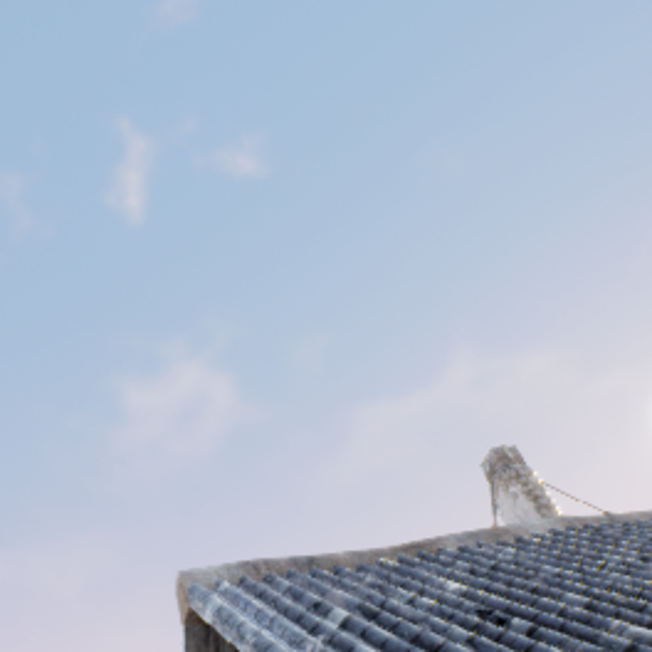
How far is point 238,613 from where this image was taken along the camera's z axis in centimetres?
451

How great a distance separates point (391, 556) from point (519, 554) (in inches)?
38.5

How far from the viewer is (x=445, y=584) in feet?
16.8

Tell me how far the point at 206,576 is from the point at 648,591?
295 centimetres

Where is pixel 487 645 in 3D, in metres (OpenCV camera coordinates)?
(0.80, 1.62, 3.74)

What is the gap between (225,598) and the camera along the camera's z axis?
5.13 meters

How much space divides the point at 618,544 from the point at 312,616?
2826 millimetres

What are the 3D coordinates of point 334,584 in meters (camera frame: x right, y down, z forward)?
(0.06, 1.88, 5.35)

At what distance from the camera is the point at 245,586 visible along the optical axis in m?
5.38

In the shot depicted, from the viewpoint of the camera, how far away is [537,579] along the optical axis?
5.12 metres

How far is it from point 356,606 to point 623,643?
1.57 meters

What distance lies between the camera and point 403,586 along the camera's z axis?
522cm

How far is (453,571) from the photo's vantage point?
213 inches

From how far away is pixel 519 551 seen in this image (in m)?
5.93

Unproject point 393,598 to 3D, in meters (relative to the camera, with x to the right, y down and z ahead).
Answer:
(0.44, 1.82, 4.93)

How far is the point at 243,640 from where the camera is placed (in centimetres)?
416
